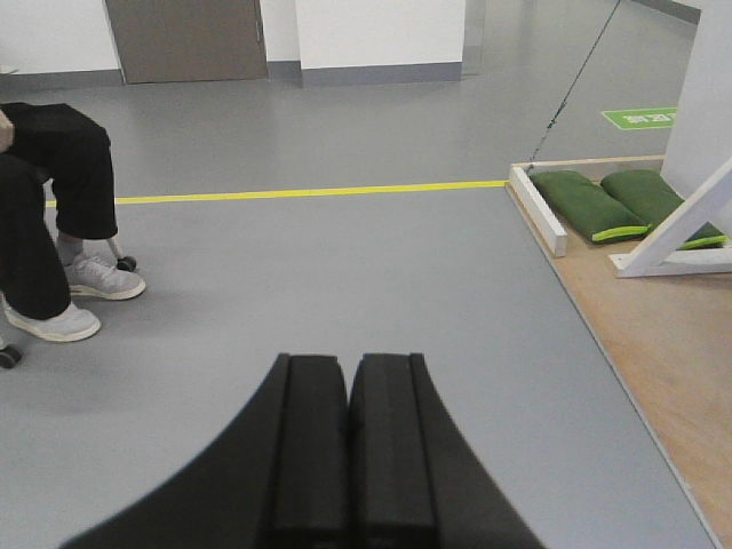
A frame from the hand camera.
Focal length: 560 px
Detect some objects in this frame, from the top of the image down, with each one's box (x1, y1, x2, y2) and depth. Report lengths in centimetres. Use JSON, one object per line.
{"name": "brown door", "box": [106, 0, 266, 83], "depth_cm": 351.0}
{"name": "white wooden frame", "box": [509, 156, 663, 257], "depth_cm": 171.4}
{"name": "white wooden frame", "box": [610, 158, 732, 278], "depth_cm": 157.2}
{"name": "green sandbag", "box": [600, 169, 726, 249], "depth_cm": 185.6}
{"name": "green sandbag", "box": [530, 170, 649, 244], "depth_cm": 173.9}
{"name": "white sneaker", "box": [64, 253, 146, 301], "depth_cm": 162.8}
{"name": "white sneaker", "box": [2, 300, 101, 342], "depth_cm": 149.5}

